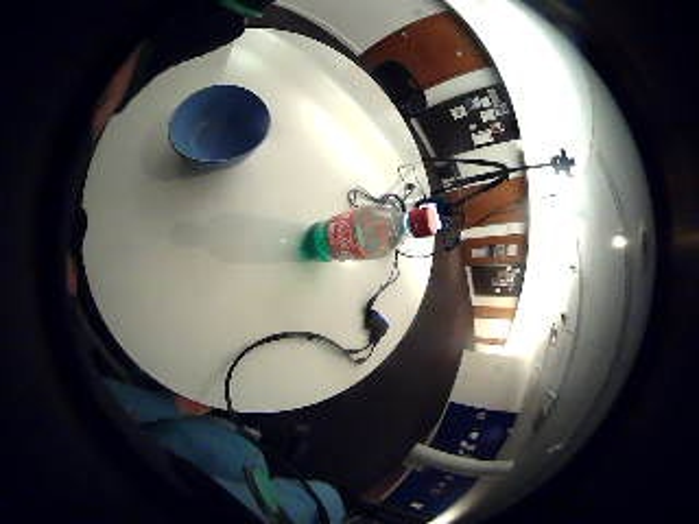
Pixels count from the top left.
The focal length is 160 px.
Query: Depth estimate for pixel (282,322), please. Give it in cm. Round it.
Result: 25
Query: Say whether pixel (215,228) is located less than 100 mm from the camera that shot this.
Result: No.
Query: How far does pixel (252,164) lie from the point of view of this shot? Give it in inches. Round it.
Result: 9
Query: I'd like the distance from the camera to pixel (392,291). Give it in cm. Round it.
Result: 46
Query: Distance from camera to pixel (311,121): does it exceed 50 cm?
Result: No.
